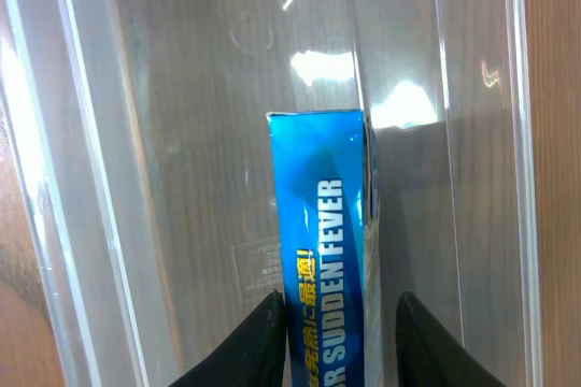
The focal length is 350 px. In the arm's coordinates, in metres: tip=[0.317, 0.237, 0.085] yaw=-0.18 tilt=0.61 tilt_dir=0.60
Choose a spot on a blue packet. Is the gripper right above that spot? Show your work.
Blue packet: pixel (321, 353)
Going straight down, the gripper lands at: (260, 256)
Offset right in the image ≈ -0.010 m, after correcting for the viewing angle (in raw pixels, the point is right of the landing spot)
Offset up in the image ≈ -0.002 m
Image right, in the arm's axes = (cos(yaw), sin(yaw)) = (cos(-0.18), sin(-0.18)) = (0.984, -0.179)
Image up, in the arm's axes = (-sin(yaw), cos(yaw)) = (0.179, 0.984)
Move = offset right * image right + offset up * image up = -0.010 * (0.984, -0.179) + (-0.002) * (0.179, 0.984) = (-0.010, 0.000) m
New position = tip + move = (0.317, 0.237) + (-0.010, 0.000) = (0.307, 0.237) m
Distance to move = sqrt((-0.010)^2 + 0.000^2) = 0.010 m
Lined up (within 0.02 m)? 0.010 < 0.02, so yes
